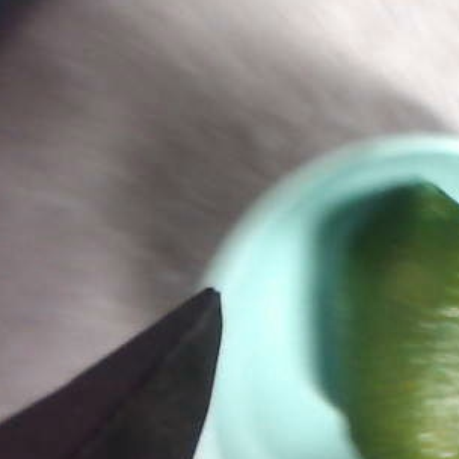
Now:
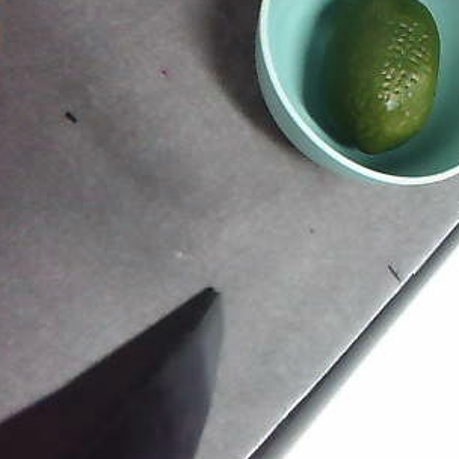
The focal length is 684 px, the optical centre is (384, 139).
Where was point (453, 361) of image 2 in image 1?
out of view
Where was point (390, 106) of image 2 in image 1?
[444, 455]
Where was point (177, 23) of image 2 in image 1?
[116, 309]
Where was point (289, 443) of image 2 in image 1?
out of view
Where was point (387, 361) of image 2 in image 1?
out of view
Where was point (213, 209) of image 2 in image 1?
out of view
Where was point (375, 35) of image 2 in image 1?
[406, 337]
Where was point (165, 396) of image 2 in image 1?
on the gripper
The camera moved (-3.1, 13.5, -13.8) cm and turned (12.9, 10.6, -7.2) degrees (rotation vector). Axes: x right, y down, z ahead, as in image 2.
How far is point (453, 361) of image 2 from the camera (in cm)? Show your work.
Same point in image 1: out of view, so can't triangulate
Depth ≈ 33.0 cm
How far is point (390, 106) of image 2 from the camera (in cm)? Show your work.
Same point in image 1: (444, 455)
Lens distortion: small
Corrected for the turn = (444, 455) rotated by (-12.9, -10.6, 7.2) degrees = (259, 668)
Shift in y = 668 − 106 = 562 px
Pixels from centre = 668 − 139 = 529 px
Depth = (focal length × move down − pixels from centre × move ahead) / shift = (684 × 13.5 − 529 × (-13.8)) / 562 = (9234 − (-7300.2)) / 562 = 16534.2 / 562 = 29.4 cm
